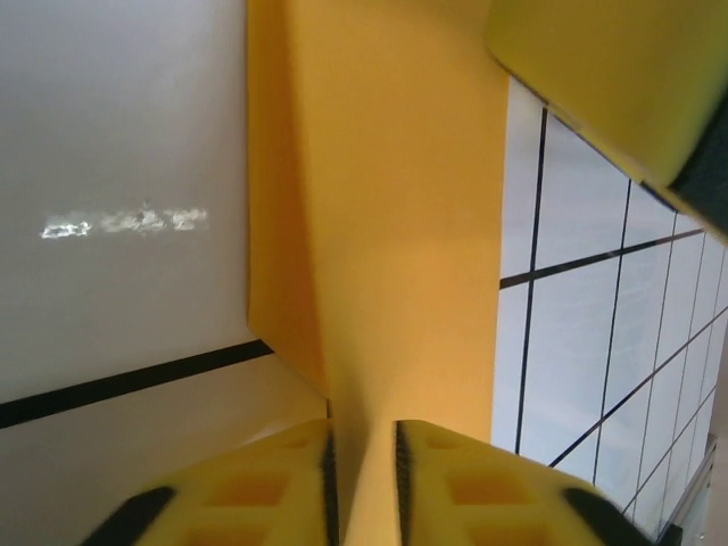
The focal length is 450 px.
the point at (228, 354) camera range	9.2 cm
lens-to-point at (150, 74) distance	7.4 cm
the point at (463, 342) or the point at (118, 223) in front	the point at (118, 223)
